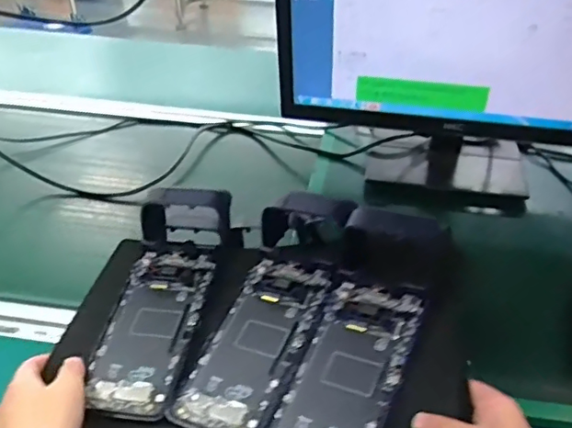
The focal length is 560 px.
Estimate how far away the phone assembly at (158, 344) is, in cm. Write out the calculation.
Opposite edges: (181, 247), (121, 419)
True span ≈ 15.5 cm
Span in the image = sqrt((181 - 121)^2 + (419 - 247)^2) = 182 px
Depth = focal length * true span / span in the image = 560 * 15.5 / 182 = 47.7 cm
